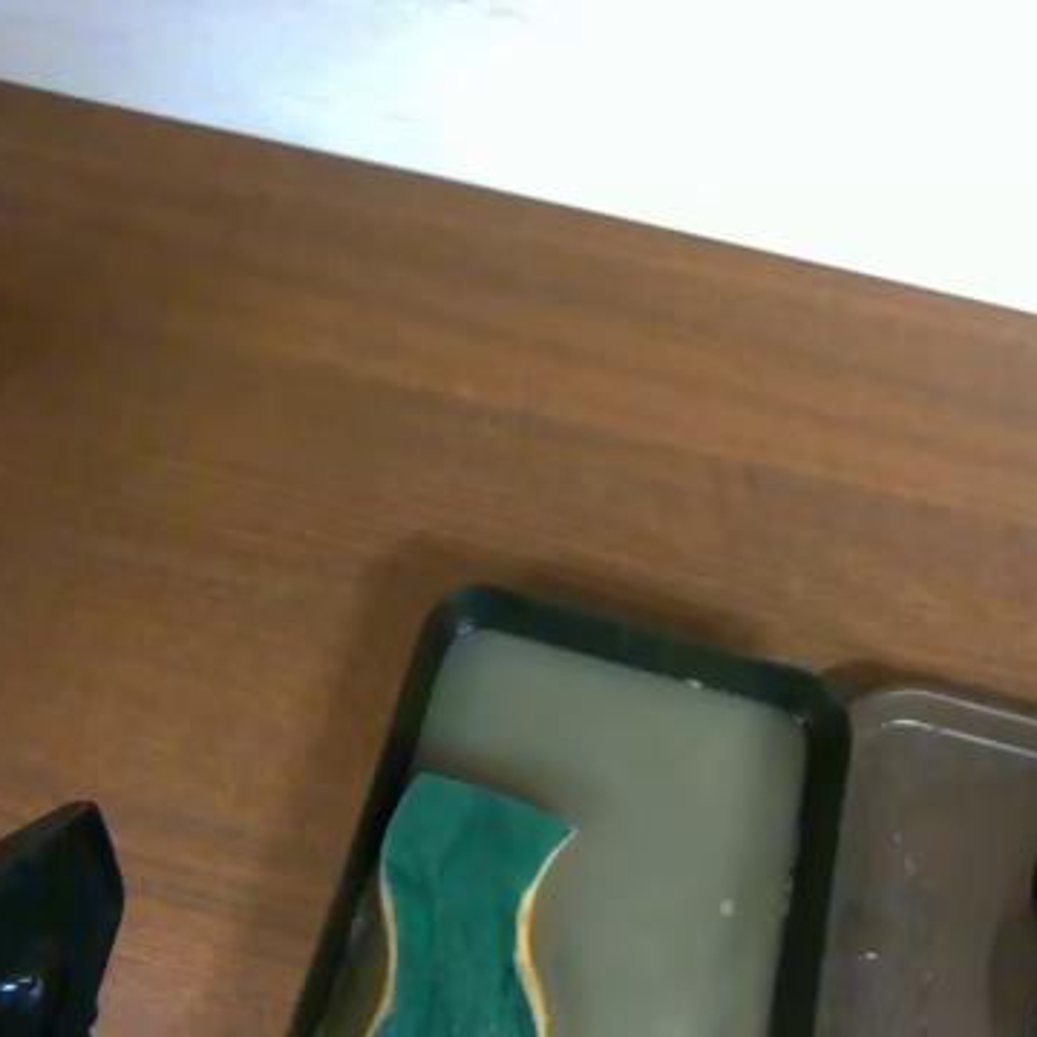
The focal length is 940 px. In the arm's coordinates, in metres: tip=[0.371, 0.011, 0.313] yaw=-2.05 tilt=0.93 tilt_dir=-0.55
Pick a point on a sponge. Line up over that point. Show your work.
Sponge: at (453, 908)
Spot straight below the gripper: (507, 958)
Gap right in the image ≈ -0.021 m
Gap up in the image ≈ 0.017 m
Image right, in the arm's axes = (cos(yaw), sin(yaw)) = (cos(-2.05), sin(-2.05)) = (-0.461, -0.887)
Image up, in the arm's axes = (-sin(yaw), cos(yaw)) = (0.887, -0.461)
Move = gap right × image right + gap up × image up = -0.021 × (-0.461, -0.887) + 0.017 × (0.887, -0.461) = (0.025, 0.011) m
Goal = tip + move = (0.371, 0.011) + (0.025, 0.011) = (0.396, 0.022) m
Distance to move = √(0.025² + 0.011²) = 0.027 m
Lined up before moving (within 0.02 m)? 0.027 ≥ 0.02, so no
